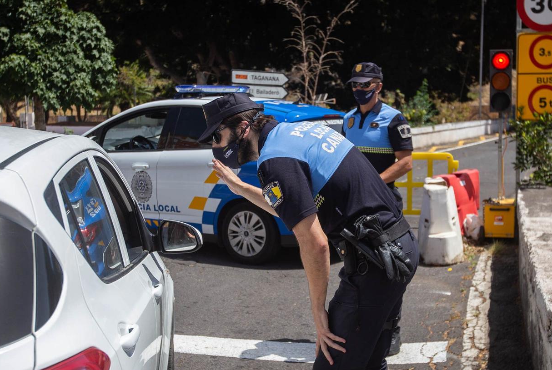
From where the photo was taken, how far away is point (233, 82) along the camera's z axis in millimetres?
14511

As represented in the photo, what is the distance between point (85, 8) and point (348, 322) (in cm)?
3116

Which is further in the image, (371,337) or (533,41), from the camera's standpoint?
(533,41)

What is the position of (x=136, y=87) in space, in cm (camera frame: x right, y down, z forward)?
(-898, -628, 5009)

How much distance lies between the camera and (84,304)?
7.07 ft

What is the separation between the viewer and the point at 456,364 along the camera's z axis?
531 cm

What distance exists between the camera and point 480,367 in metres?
5.20

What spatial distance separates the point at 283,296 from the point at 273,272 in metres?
0.83

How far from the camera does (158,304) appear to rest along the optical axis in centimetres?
326

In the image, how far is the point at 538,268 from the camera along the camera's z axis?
184 inches

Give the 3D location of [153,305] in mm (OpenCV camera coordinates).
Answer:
(-493, 486, 3108)

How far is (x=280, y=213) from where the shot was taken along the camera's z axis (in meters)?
3.00

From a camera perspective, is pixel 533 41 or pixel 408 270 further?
pixel 533 41

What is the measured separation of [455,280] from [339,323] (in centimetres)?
466

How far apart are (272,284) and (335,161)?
15.0 ft

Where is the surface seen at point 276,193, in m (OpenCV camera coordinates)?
(0.00, 0.03, 2.97)

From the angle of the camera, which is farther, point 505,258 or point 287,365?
point 505,258

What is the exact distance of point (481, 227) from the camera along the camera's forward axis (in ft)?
29.5

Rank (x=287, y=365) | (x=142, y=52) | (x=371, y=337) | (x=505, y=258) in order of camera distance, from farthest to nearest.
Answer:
1. (x=142, y=52)
2. (x=505, y=258)
3. (x=287, y=365)
4. (x=371, y=337)

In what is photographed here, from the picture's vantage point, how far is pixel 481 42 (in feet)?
115

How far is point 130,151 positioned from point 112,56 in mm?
20064

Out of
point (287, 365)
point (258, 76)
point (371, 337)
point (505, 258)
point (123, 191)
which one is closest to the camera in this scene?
point (371, 337)

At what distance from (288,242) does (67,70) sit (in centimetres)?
1902
